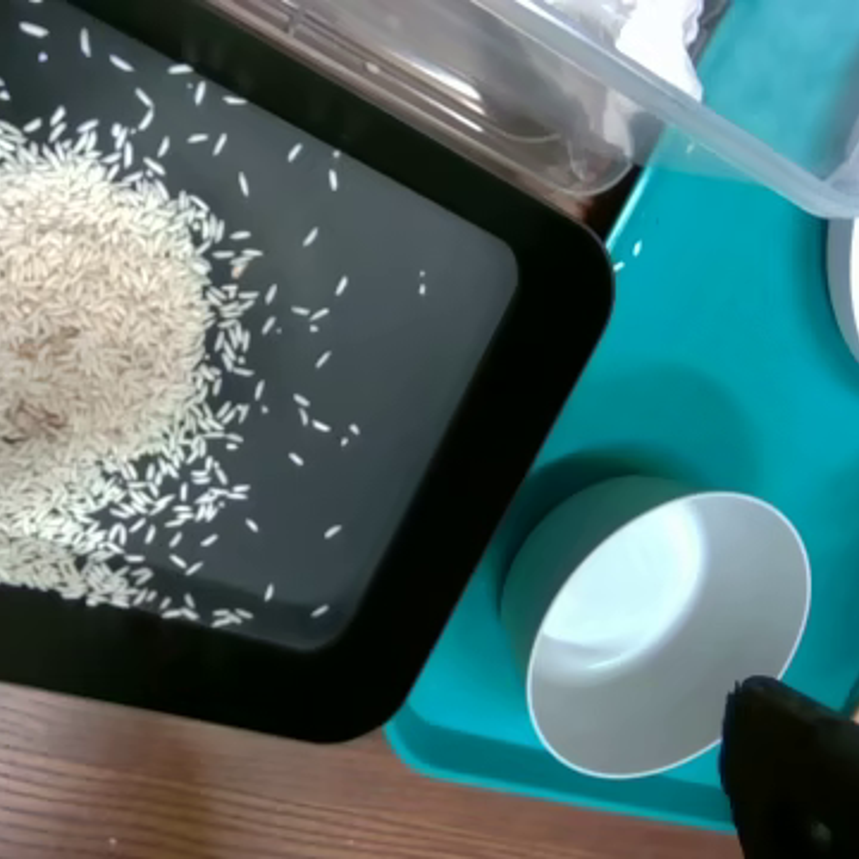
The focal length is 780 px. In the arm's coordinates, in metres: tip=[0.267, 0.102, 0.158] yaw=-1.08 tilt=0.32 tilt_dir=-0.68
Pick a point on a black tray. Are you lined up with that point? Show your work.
Black tray: at (461, 354)
Going straight down, the gripper lands at: (198, 371)
Gap right in the picture ≈ 0.091 m
Gap up in the picture ≈ 0.000 m
Picture right, in the arm's axes = (cos(yaw), sin(yaw)) = (cos(-1.08), sin(-1.08)) = (0.471, -0.882)
Picture up, in the arm's axes = (-sin(yaw), cos(yaw)) = (0.882, 0.471)
Move = gap right · picture right + gap up · picture up = 0.091 · (0.471, -0.882) + 0.000 · (0.882, 0.471) = (0.043, -0.080) m
New position = tip + move = (0.267, 0.102) + (0.043, -0.080) = (0.310, 0.022) m
Length of the move = √(0.043² + (-0.080)²) = 0.091 m
Lined up (within 0.02 m)? 0.091 ≥ 0.02, so no
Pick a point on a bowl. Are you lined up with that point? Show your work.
Bowl: at (657, 576)
Going straight down, the gripper lands at: (198, 371)
Gap right in the picture ≈ 0.186 m
Gap up in the picture ≈ -0.102 m
Picture right, in the arm's axes = (cos(yaw), sin(yaw)) = (cos(-1.08), sin(-1.08)) = (0.471, -0.882)
Picture up, in the arm's axes = (-sin(yaw), cos(yaw)) = (0.882, 0.471)
Move = gap right · picture right + gap up · picture up = 0.186 · (0.471, -0.882) + (-0.102) · (0.882, 0.471) = (-0.002, -0.212) m
New position = tip + move = (0.267, 0.102) + (-0.002, -0.212) = (0.265, -0.110) m
Length of the move = √((-0.002)² + (-0.212)²) = 0.212 m
Lined up (within 0.02 m)? 0.212 ≥ 0.02, so no
